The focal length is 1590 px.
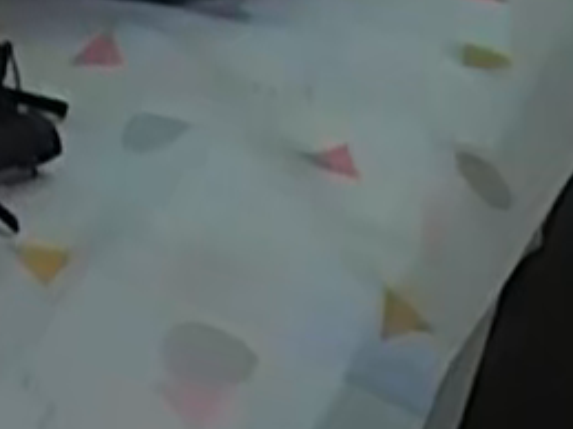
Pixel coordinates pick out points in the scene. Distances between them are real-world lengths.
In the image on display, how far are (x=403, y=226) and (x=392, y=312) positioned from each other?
0.190 ft

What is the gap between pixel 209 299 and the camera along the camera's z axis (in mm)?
550

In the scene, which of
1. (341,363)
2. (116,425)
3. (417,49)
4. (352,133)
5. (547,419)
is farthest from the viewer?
(547,419)

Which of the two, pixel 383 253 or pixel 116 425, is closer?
pixel 116 425

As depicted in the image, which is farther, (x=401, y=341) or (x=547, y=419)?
(x=547, y=419)

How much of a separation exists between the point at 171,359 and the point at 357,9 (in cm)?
30.2

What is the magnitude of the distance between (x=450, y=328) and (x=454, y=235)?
7.2cm

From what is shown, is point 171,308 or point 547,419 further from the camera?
point 547,419

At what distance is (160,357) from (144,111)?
16.1 centimetres

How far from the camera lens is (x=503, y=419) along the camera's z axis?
3.495 feet

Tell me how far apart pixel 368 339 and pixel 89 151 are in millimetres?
154

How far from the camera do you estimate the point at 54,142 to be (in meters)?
0.63

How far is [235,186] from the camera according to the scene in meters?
0.62

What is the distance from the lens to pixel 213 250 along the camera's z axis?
1.889ft

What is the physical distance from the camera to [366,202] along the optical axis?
0.63 meters

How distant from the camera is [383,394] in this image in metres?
0.54

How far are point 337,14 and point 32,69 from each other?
0.17 metres

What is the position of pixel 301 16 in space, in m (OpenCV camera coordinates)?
(0.008, -0.096, 0.769)

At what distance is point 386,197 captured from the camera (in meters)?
0.63

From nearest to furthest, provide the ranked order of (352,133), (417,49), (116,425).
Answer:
(116,425)
(352,133)
(417,49)

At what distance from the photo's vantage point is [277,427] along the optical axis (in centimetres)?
51.5

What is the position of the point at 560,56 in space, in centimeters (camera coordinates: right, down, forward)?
(13.6, -7.9, 79.5)

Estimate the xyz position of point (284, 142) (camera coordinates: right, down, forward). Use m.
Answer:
(-0.001, -0.029, 0.646)
